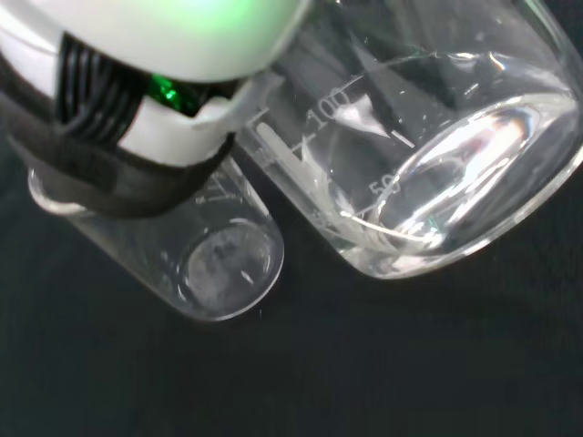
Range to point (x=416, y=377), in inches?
I'd say 8.5in.
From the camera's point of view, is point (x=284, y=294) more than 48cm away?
No.
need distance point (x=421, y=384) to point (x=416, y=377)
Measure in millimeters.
About 3mm apart.
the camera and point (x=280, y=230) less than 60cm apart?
Yes.
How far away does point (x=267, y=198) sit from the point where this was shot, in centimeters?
Maybe 29.6cm.
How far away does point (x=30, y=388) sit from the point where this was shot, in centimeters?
The camera is 28.0cm from point (x=30, y=388).
